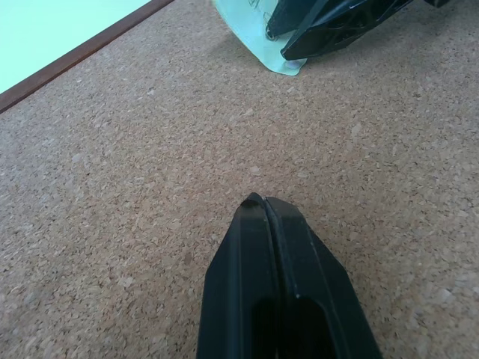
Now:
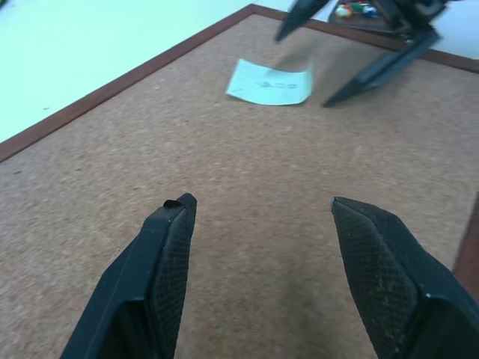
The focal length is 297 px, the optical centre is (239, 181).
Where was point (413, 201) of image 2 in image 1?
[454, 209]
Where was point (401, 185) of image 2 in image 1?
[430, 183]
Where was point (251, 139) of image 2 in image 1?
[193, 135]
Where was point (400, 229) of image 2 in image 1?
on the gripper
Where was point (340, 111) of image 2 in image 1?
[325, 77]
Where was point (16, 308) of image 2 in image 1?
out of view
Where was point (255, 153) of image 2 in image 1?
[197, 156]
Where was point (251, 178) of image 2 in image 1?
[187, 196]
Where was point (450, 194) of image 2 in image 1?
out of view
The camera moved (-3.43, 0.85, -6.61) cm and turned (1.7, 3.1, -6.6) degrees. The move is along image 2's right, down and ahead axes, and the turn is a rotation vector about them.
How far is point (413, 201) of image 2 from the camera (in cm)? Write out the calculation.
Match in image 1: (454, 209)
Lens distortion: small
With the camera's turn undone = (454, 209) rotated by (-1.7, -3.1, 6.6) degrees = (426, 240)
Shift in y = 240 - 201 = 39 px
Pixels from centre = 240 - 181 = 59 px
Depth = (focal length × move down - pixels from centre × move ahead) / shift = (297 × 0.85 - 59 × (-6.61)) / 39 = (252.45 - (-389.99)) / 39 = 642.44 / 39 = 16.5 cm
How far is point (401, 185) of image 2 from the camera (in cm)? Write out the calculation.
Match in image 1: (430, 183)
Lens distortion: small
With the camera's turn undone = (430, 183) rotated by (-1.7, -3.1, 6.6) degrees = (406, 212)
Shift in y = 212 - 185 = 27 px
Pixels from centre = 212 - 181 = 31 px
Depth = (focal length × move down - pixels from centre × move ahead) / shift = (297 × 0.85 - 31 × (-6.61)) / 27 = (252.45 - (-204.91)) / 27 = 457.36 / 27 = 16.9 cm
